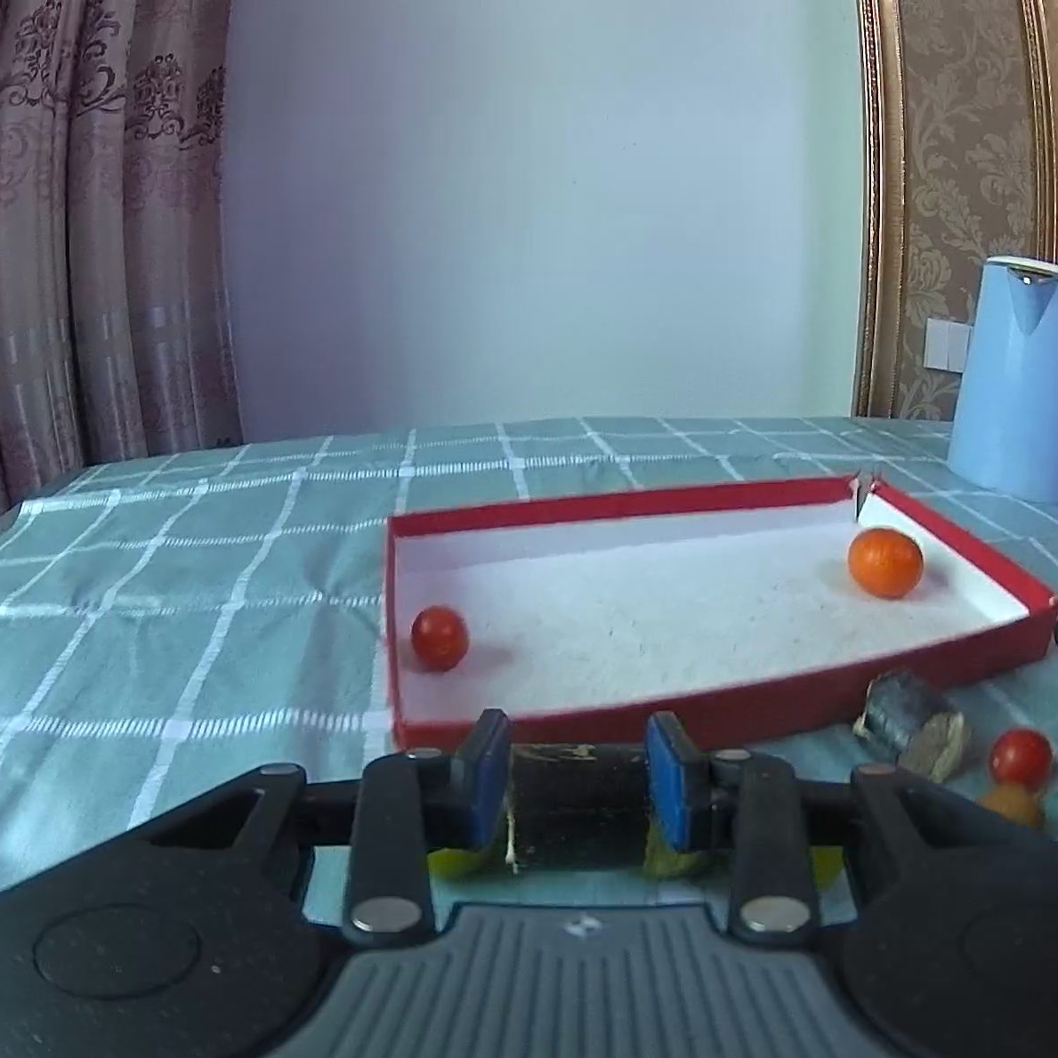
Query: Quick one: the red tray or the blue kettle, which is farther out from the camera?
Result: blue kettle
Query: Does a 1 centimetre opening suffice to grasp the small red tomato at 440,632 across its width? Write 1 for yes and 0 for no.
Result: 0
